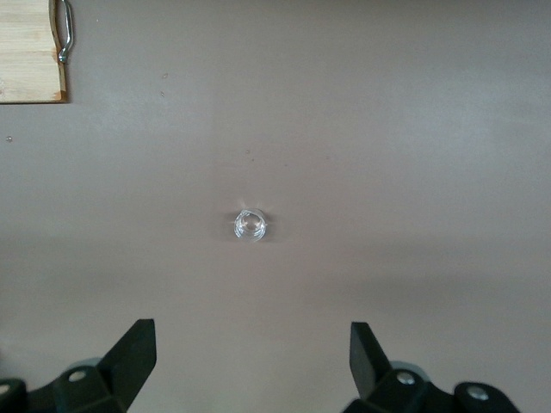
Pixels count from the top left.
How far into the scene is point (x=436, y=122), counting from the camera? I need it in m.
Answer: 0.548 meters
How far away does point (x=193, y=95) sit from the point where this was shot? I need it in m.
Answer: 0.540 meters
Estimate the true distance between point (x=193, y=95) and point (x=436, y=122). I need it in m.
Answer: 0.403 meters
